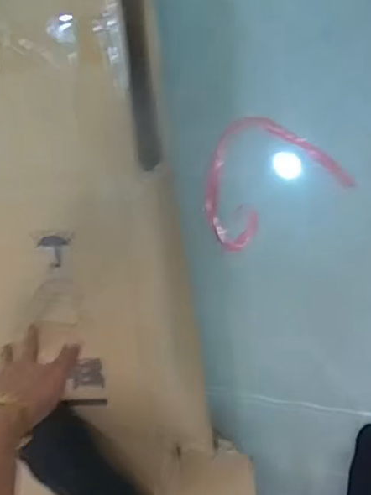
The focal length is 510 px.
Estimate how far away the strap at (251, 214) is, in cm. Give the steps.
Edges: (218, 242), (346, 170)
Physical size ≈ 20.2 cm
Apparent size = √((346 − 218)² + (242 − 170)²) = 147 px
Distance = focal length × physical size / apparent size = 510 × 20.2 / 147 = 70.1 cm
